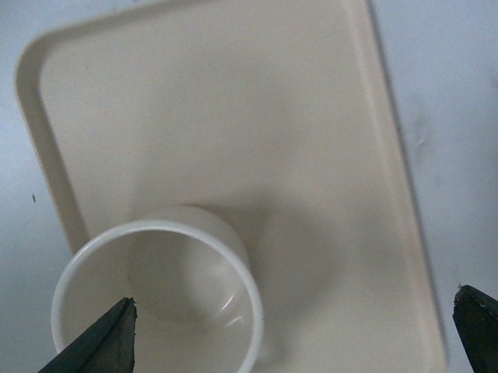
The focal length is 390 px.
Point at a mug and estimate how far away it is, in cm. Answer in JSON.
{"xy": [176, 259], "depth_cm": 24.8}
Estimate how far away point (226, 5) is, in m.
0.237
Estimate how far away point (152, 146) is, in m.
0.247
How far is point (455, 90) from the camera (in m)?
0.251
